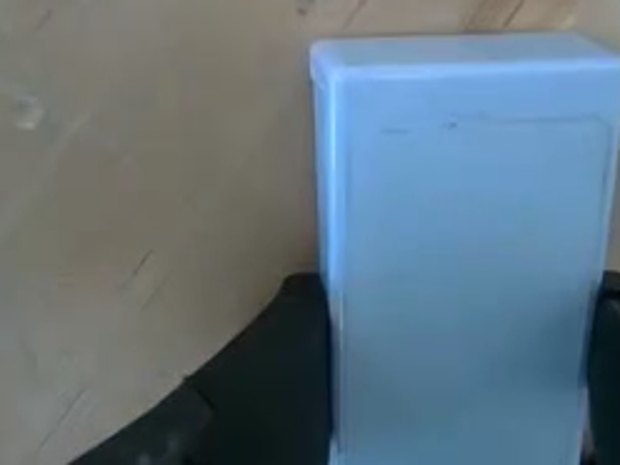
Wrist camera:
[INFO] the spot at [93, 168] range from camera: 9.7 cm.
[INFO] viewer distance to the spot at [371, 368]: 9.4 cm.
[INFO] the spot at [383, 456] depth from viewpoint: 9.9 cm.
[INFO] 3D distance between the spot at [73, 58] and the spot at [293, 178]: 2.9 cm.
